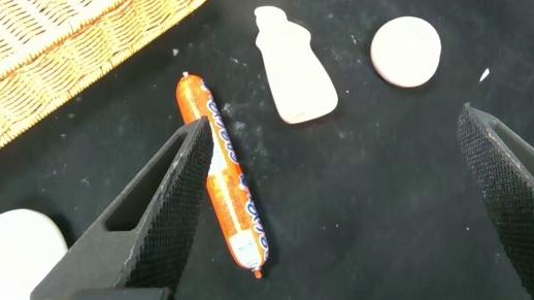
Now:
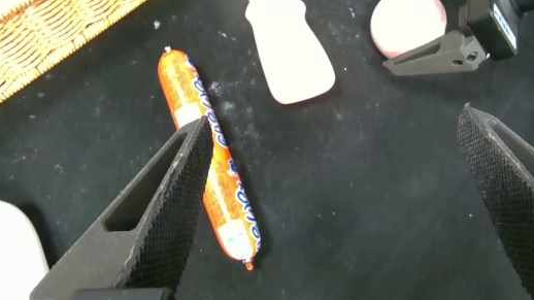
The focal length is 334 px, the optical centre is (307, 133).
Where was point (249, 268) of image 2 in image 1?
[258, 276]
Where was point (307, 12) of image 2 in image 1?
[312, 40]
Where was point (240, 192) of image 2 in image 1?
[250, 204]
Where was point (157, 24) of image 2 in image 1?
[175, 51]
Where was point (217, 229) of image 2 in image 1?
[228, 238]
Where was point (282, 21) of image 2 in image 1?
[290, 48]
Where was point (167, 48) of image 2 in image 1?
[185, 73]
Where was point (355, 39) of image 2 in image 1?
[356, 64]
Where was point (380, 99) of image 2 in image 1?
[381, 119]
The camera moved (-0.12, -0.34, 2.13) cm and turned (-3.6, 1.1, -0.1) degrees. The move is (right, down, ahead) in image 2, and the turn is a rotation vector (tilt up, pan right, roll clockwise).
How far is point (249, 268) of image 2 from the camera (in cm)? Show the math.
Same point in image 1: (258, 276)
Lens distortion: small
With the camera's turn undone = (258, 276) rotated by (3.6, -1.1, 0.1) degrees = (252, 252)
Shift in y = 252 - 268 = -16 px
Pixels from centre = 252 - 133 = 119 px
Depth = (focal length * move down - pixels from centre * move ahead) / shift = (334 * (-0.34) - 119 * 2.13) / (-16) = (-113.56 - 253.47) / (-16) = -367.03 / (-16) = 22.9 cm
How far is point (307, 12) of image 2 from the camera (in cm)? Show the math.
Same point in image 1: (312, 40)
Lens distortion: small
With the camera's turn undone = (312, 40) rotated by (3.6, -1.1, 0.1) degrees = (306, 17)
Shift in y = 17 - 12 = 5 px, too small to triangulate
Depth by eye: about 31.1 cm
